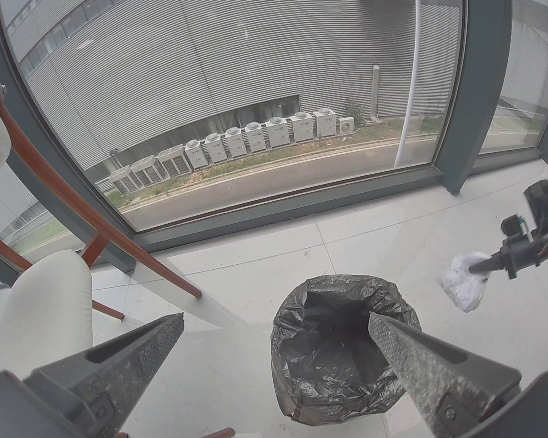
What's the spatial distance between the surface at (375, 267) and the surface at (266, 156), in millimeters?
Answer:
~499 millimeters
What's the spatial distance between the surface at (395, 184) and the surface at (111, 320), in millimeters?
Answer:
~1251 millimeters
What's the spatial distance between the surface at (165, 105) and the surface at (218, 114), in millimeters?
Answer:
~152 millimeters
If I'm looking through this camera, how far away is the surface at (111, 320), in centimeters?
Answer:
It's 55.9 centimeters away.
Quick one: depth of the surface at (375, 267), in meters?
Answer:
The surface at (375, 267) sits about 0.567 meters away.
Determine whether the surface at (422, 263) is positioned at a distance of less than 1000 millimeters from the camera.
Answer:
Yep.
